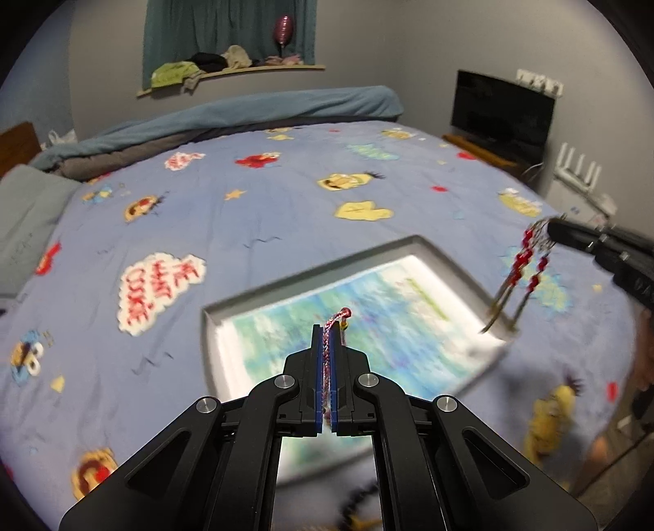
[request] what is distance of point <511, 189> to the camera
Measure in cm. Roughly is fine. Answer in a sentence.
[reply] The estimated depth of point <511, 189> from the camera is 56 cm.
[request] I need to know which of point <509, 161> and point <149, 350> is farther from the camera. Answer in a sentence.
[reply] Of the pair point <509, 161> and point <149, 350>, the one farther out is point <509, 161>.
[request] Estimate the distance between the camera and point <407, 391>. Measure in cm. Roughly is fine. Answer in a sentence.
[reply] The camera's distance to point <407, 391> comes out to 21 cm.
